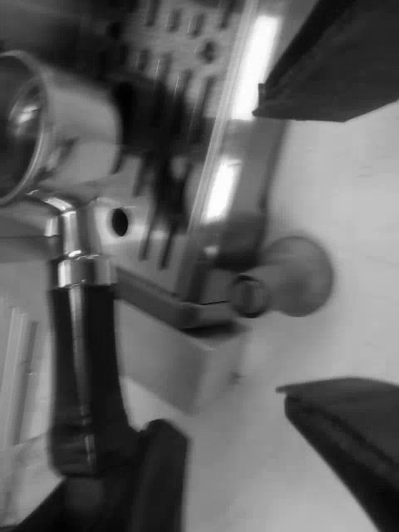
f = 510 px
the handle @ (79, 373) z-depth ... 21 centimeters
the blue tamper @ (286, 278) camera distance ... 28 centimeters
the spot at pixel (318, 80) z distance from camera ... 9 centimeters
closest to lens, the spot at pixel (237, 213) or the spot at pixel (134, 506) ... The spot at pixel (134, 506)
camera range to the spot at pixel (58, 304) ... 21 centimeters
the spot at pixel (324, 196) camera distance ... 31 centimeters
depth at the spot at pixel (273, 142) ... 29 centimeters
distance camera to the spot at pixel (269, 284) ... 27 centimeters
